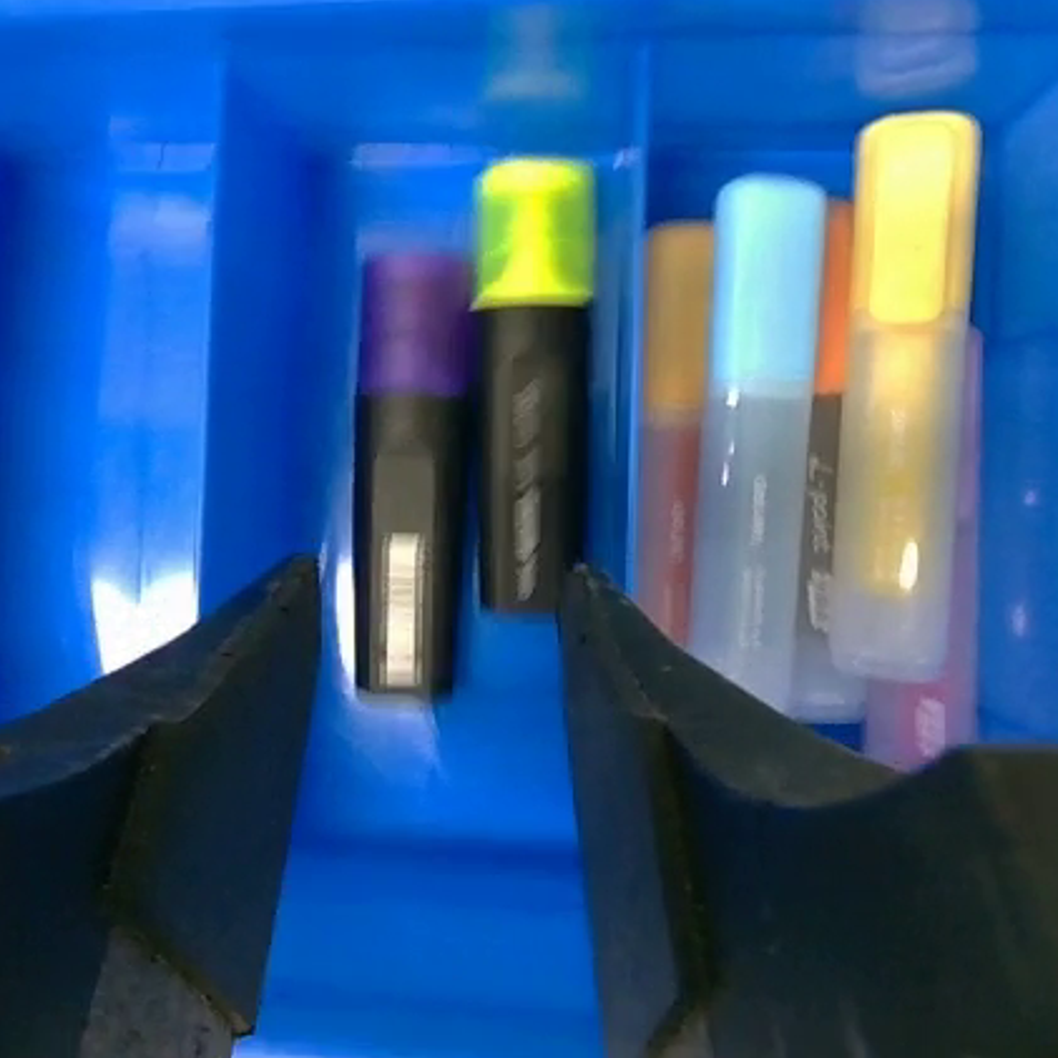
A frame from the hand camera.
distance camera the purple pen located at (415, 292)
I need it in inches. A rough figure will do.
9 in, roughly.
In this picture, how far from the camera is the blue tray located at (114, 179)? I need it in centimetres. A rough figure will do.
About 25 cm.
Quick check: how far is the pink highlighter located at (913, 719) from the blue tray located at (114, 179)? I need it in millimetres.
Close to 232 mm.
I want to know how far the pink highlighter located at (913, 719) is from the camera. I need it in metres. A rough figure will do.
0.21 m or so.
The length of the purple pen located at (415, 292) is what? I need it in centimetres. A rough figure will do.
That's around 10 cm.
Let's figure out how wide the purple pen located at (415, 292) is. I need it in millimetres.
Around 25 mm across.
